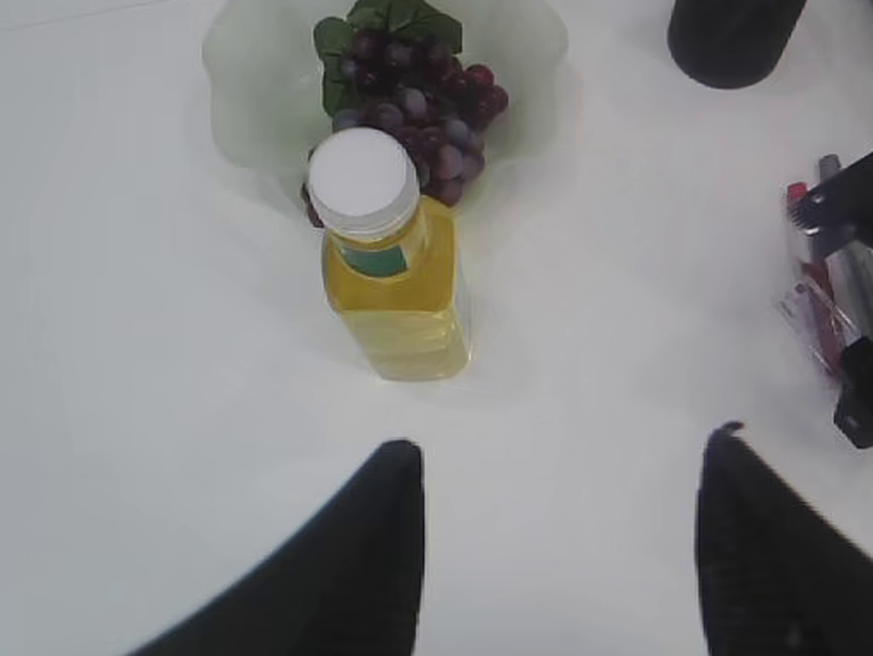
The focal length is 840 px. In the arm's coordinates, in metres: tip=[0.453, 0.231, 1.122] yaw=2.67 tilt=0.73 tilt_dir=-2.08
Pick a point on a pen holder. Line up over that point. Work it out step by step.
Pen holder: pixel (733, 16)
Spot straight below the gripper: (531, 573)
Gap right in the picture: about 0.114 m
Gap up in the picture: about 0.312 m
Picture right, in the arm's axes = (cos(yaw), sin(yaw)) = (cos(2.67), sin(2.67)) = (-0.891, 0.454)
Picture up, in the arm's axes = (-sin(yaw), cos(yaw)) = (-0.454, -0.891)
Move = gap right * picture right + gap up * picture up = 0.114 * (-0.891, 0.454) + 0.312 * (-0.454, -0.891) = (-0.243, -0.226) m
Goal = tip + move = (0.453, 0.231) + (-0.243, -0.226) = (0.210, 0.005) m
Distance to move = sqrt((-0.243)^2 + (-0.226)^2) = 0.332 m
Lined up before the move (within 0.02 m)? 0.332 >= 0.02, so no
